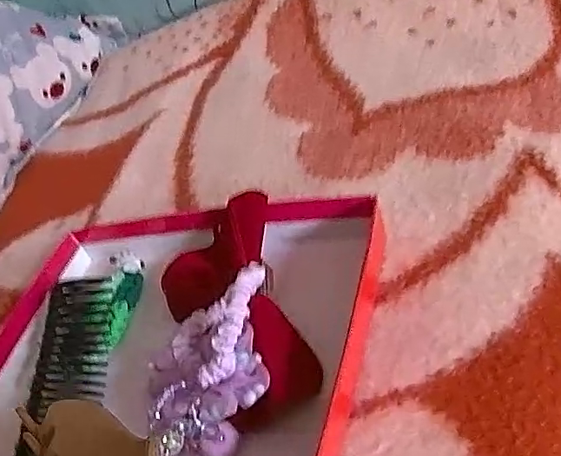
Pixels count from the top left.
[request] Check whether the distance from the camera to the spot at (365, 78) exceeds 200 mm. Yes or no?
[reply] yes
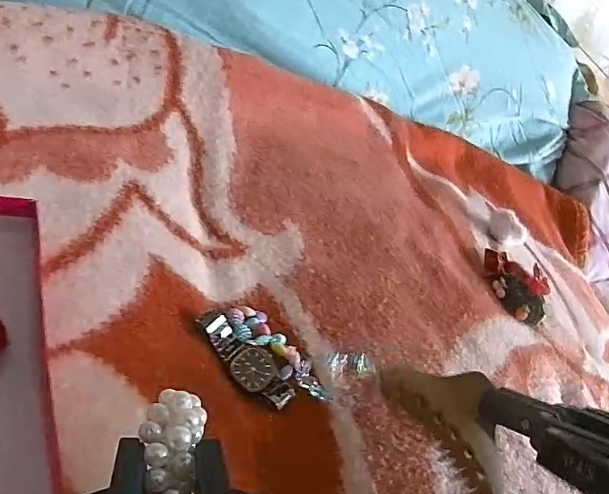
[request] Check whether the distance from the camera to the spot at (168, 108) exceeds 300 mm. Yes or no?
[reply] yes
